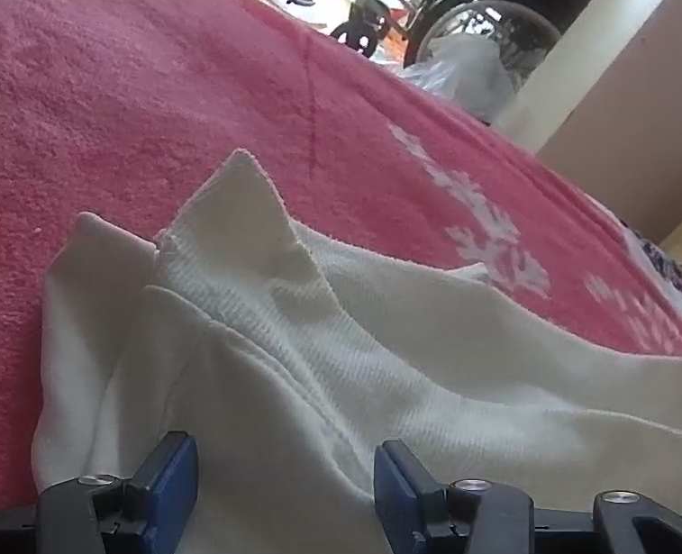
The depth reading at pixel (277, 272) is 19.3 centimetres.
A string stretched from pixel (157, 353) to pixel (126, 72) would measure 17.2 centimetres.
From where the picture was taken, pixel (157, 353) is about 16.0 centimetres away.
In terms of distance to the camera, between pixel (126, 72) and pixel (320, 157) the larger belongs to pixel (320, 157).
